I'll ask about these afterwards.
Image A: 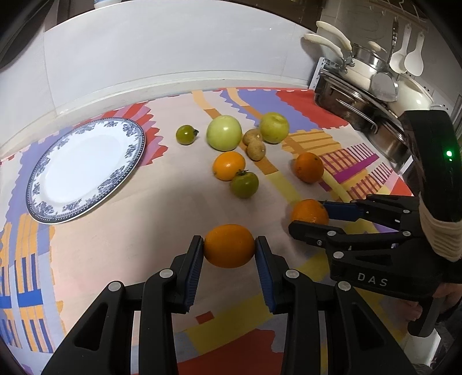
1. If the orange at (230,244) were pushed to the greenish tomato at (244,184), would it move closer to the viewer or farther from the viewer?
farther
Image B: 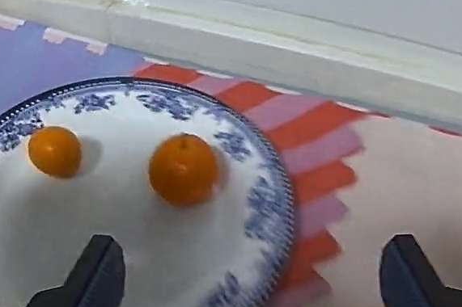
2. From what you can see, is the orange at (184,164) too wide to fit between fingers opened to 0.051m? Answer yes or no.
no
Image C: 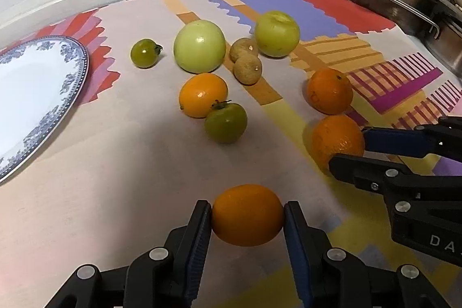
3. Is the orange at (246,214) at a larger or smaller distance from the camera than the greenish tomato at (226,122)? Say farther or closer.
closer
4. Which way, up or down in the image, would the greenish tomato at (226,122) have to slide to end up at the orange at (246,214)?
down
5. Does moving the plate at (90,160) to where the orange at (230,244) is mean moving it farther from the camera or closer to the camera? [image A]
closer
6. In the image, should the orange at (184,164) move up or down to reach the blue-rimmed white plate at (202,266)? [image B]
down
